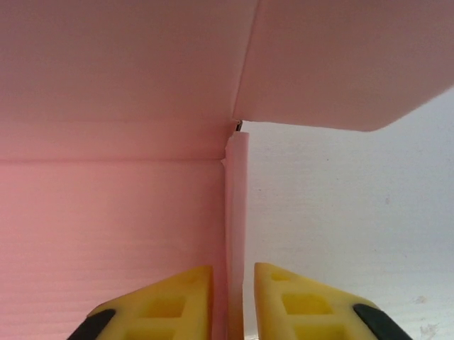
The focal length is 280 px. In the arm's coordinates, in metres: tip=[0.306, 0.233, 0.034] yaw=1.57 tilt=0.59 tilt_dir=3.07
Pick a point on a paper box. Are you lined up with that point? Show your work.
Paper box: at (78, 223)
Where the gripper would land: (230, 272)
Gap right in the picture ≈ -0.061 m
Gap up in the picture ≈ 0.017 m
Picture right, in the arm's axes = (cos(yaw), sin(yaw)) = (cos(1.57), sin(1.57)) = (0.001, 1.000)
Picture up, in the arm's axes = (-sin(yaw), cos(yaw)) = (-1.000, 0.001)
Move = gap right · picture right + gap up · picture up = -0.061 · (0.001, 1.000) + 0.017 · (-1.000, 0.001) = (-0.017, -0.061) m
Goal = tip + move = (0.306, 0.233) + (-0.017, -0.061) = (0.289, 0.172) m
Distance to move = √((-0.017)² + (-0.061)²) = 0.063 m
Lined up (within 0.02 m)? 0.063 ≥ 0.02, so no
